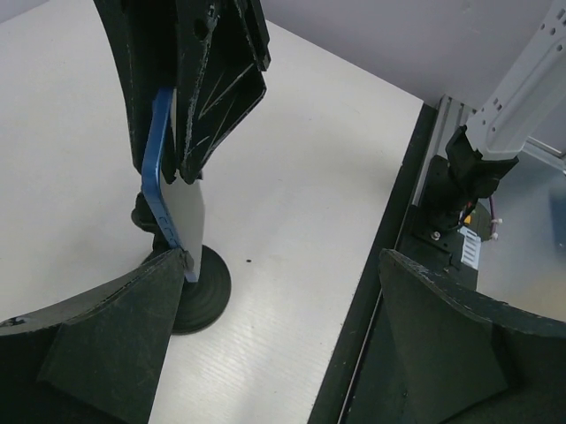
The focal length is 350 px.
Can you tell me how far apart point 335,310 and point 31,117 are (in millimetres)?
499

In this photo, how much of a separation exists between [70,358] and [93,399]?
0.02 meters

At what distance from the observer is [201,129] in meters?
0.19

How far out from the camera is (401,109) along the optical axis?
69.8cm

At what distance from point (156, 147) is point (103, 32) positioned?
1.899 ft

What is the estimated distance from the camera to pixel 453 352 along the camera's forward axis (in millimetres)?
84

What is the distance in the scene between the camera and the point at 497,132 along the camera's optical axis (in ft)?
1.38

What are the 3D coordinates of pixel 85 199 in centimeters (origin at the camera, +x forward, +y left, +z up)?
(44.1, 25.6, 2.3)

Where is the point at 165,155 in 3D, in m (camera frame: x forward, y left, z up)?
(0.185, 0.064, 0.033)

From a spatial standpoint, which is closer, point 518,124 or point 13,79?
point 518,124

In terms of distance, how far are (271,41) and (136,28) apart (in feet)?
1.96

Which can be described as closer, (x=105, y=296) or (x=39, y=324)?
(x=39, y=324)

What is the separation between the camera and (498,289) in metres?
0.53

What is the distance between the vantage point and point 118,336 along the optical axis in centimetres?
9.1

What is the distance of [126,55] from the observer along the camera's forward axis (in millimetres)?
179

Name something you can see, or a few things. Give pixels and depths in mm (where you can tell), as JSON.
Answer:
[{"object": "table", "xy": [291, 177], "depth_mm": 542}, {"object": "phone", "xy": [181, 208]}]

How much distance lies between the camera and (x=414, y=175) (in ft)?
2.02

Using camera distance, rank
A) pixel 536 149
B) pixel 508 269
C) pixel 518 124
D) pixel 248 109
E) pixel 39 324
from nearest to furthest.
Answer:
1. pixel 39 324
2. pixel 248 109
3. pixel 518 124
4. pixel 508 269
5. pixel 536 149
